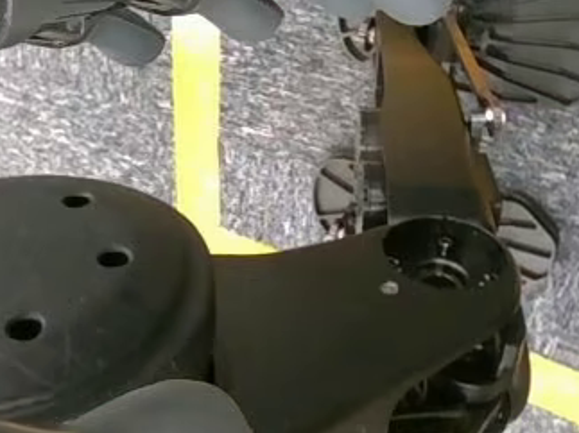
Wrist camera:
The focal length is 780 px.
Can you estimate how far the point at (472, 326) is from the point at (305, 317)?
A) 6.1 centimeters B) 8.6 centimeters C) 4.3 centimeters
A)

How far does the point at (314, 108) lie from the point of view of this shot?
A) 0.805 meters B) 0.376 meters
A)

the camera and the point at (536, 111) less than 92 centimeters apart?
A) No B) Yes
B)

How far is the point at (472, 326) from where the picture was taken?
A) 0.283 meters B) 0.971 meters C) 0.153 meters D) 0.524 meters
A)

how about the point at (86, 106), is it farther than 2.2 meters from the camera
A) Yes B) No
B)

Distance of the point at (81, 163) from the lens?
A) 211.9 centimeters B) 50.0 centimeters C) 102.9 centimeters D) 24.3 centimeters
C)

